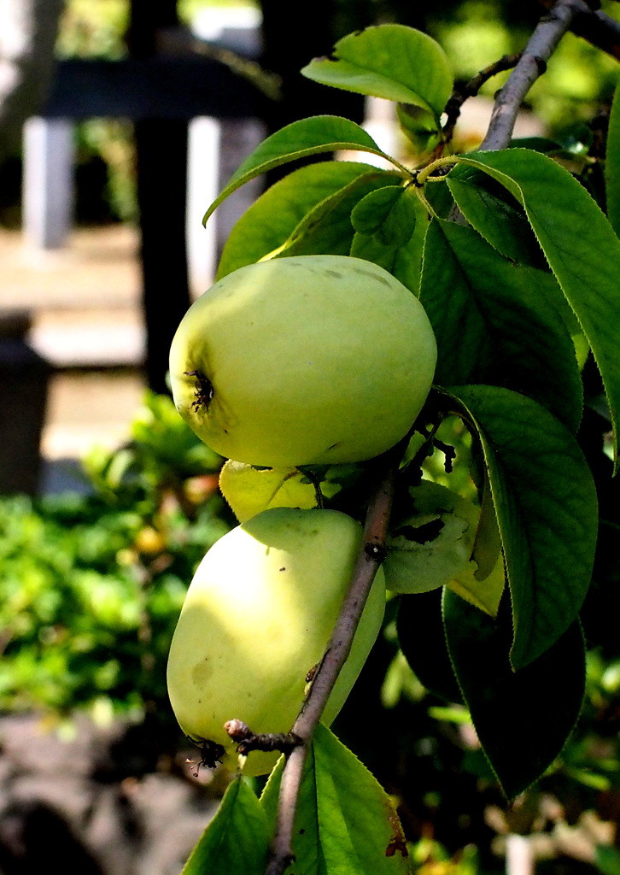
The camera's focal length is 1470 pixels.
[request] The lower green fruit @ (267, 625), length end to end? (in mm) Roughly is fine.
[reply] 89
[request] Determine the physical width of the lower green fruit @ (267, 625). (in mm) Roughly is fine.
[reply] 64
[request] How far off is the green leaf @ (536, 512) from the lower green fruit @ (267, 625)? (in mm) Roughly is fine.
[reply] 112
